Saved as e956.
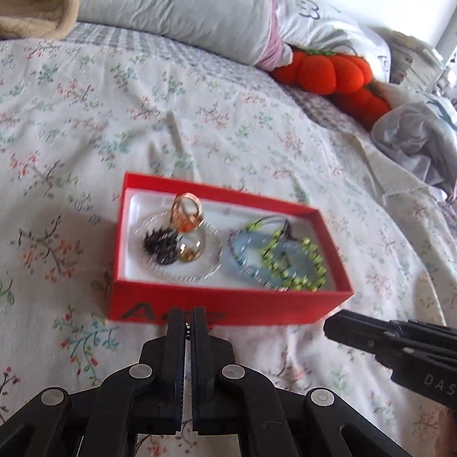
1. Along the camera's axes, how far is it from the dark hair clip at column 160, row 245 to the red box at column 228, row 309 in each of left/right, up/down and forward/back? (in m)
right 0.044 metres, then down 0.042 metres, then back 0.002 metres
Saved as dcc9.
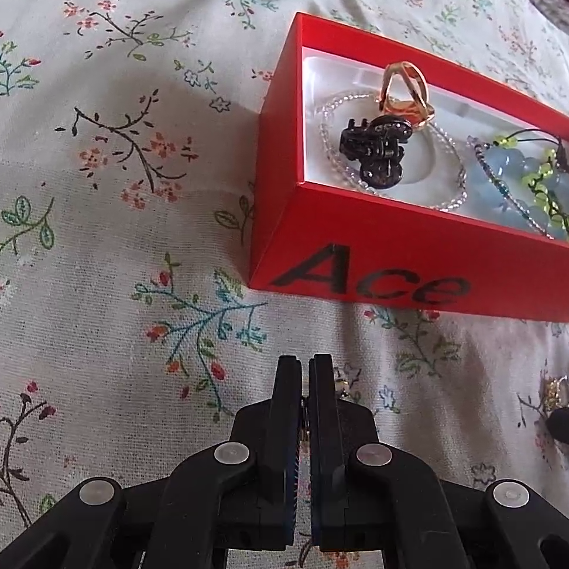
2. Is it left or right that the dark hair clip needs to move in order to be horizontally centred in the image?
left
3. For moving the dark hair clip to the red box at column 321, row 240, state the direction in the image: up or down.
down
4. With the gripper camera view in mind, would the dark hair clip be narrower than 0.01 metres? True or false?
false
